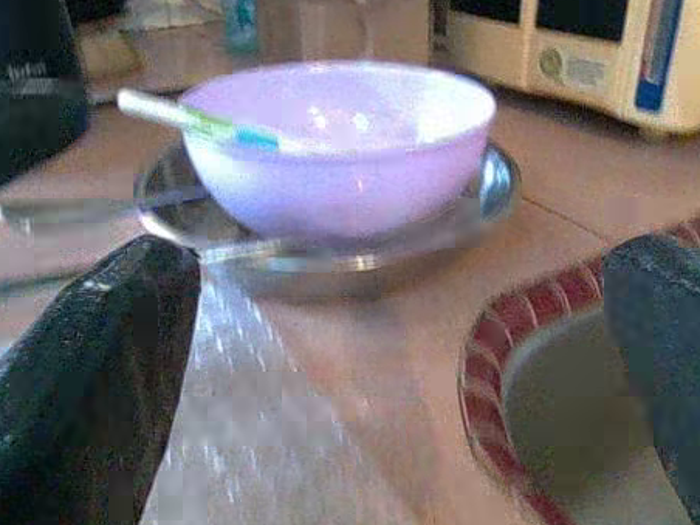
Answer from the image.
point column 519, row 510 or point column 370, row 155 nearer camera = point column 519, row 510
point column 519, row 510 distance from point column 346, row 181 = 5 in
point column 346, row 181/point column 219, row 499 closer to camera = point column 219, row 499
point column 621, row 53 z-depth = 14 in
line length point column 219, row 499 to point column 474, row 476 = 3 in
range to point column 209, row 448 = 7 in
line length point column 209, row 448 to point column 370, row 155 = 4 in
